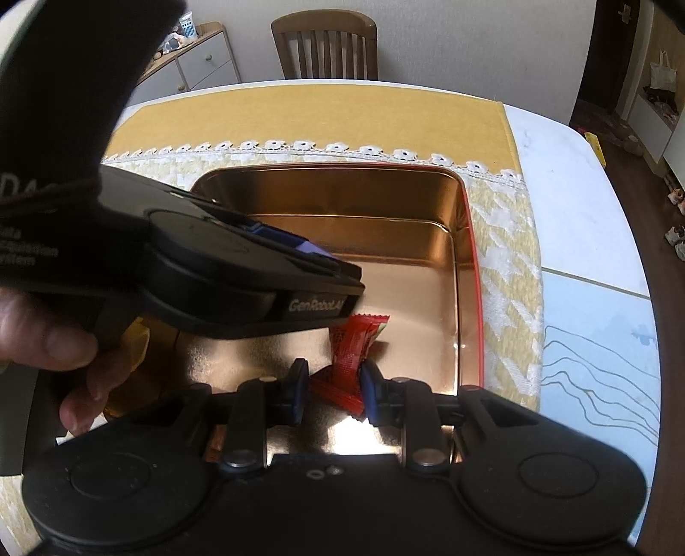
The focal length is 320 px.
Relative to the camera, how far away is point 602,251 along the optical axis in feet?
0.691

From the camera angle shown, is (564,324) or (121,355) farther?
(564,324)

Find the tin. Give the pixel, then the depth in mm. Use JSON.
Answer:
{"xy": [471, 265], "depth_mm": 151}

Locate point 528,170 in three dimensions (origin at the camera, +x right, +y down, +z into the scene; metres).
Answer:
(0.198, -0.125, 0.266)

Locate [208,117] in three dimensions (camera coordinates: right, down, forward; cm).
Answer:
(-18.8, -25.9, 39.5)

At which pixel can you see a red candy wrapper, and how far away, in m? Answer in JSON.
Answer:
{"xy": [353, 347], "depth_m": 0.141}

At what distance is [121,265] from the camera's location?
6.9cm

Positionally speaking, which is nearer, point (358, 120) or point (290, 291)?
point (290, 291)

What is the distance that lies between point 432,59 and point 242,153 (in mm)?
915

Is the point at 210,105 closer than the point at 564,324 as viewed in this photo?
No

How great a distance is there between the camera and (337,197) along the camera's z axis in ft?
0.729

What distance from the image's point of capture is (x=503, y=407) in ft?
0.247

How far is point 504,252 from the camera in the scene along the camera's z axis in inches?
8.60

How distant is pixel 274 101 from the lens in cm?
38.8

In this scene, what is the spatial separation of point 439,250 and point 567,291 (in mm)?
110

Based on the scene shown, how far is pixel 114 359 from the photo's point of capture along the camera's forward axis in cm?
10.1

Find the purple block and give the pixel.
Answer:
[314,249]

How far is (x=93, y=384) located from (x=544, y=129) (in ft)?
1.595

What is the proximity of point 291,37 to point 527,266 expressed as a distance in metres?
1.145

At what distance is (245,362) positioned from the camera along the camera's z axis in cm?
19.6
